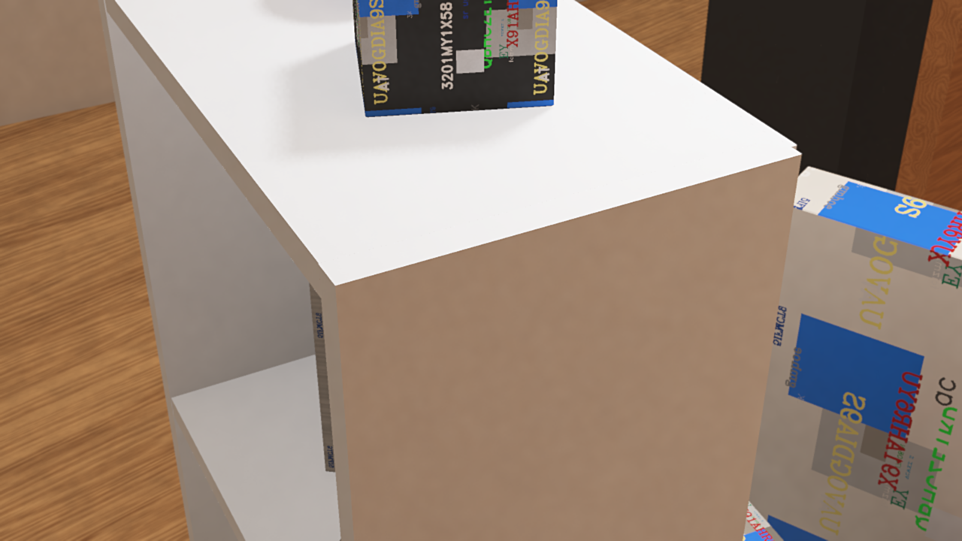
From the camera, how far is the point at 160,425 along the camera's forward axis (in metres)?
2.385

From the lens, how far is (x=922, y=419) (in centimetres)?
87.0

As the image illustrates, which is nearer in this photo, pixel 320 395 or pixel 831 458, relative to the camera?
pixel 320 395

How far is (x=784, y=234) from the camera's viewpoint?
49.6cm

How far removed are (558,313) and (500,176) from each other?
0.053 meters

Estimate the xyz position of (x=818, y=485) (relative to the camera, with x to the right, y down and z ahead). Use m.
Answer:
(0.243, 0.155, 0.947)

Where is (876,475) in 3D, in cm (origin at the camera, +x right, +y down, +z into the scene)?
(27.5, 14.2, 91.3)

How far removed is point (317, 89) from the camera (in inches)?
20.64

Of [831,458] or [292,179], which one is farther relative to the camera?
[831,458]

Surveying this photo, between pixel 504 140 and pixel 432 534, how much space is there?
0.148 metres

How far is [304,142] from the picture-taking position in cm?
48.7

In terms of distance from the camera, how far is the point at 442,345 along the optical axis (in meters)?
0.441

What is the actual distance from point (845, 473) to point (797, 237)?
18.5 centimetres

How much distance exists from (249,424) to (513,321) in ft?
1.072

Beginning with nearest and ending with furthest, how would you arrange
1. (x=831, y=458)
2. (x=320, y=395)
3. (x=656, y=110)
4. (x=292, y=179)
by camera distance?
1. (x=292, y=179)
2. (x=656, y=110)
3. (x=320, y=395)
4. (x=831, y=458)

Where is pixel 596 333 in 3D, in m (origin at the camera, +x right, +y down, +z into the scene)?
(0.042, 0.023, 0.473)

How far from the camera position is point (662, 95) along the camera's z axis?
1.705 feet

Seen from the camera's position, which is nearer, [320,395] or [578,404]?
[578,404]

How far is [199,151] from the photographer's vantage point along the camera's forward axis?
2.256 ft

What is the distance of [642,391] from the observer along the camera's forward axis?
502 mm

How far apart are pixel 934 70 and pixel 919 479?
115.7cm

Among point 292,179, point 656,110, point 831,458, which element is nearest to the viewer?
point 292,179

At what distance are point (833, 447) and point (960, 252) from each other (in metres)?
0.186
